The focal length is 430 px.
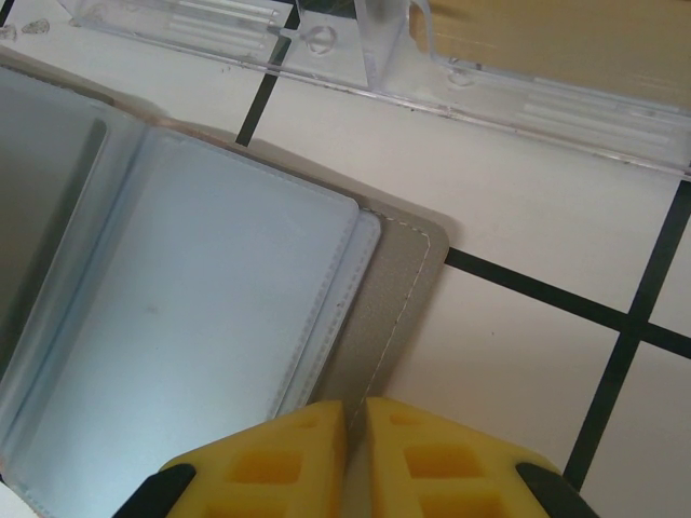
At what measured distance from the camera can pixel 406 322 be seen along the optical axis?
0.093m

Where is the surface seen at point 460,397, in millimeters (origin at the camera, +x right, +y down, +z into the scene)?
(25, 29, 91)

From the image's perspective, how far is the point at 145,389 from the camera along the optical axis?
3.85 inches

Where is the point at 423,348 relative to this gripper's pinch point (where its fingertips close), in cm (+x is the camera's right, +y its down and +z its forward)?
(1.5, -1.6, 0.1)

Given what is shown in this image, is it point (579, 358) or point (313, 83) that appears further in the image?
point (313, 83)

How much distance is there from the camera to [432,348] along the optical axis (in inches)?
3.70

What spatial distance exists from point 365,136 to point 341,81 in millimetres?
16

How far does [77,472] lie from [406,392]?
8.0cm

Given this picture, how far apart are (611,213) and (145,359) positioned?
4.25 inches

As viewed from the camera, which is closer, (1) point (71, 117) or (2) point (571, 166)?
(2) point (571, 166)

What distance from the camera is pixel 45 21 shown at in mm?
132

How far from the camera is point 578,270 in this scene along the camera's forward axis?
89mm

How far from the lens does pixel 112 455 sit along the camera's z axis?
3.86 inches

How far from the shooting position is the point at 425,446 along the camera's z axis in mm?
70

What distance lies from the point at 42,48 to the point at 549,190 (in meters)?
0.153

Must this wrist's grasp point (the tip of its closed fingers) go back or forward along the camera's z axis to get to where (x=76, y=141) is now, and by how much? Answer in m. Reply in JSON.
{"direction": "forward", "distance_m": 0.018}

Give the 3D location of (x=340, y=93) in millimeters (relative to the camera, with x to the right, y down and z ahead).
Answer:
(-1, -43, 106)

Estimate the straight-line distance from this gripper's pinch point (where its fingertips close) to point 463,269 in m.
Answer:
0.041

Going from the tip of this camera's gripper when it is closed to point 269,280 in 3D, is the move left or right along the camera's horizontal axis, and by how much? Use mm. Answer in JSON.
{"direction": "left", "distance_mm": 19}

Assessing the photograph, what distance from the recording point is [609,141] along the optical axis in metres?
0.090

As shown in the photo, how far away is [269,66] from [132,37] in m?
0.046

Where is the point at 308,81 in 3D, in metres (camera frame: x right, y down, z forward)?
(-0.009, -0.047, 0.109)

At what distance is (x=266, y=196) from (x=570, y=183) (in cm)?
6.7

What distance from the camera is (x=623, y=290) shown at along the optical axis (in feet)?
0.284
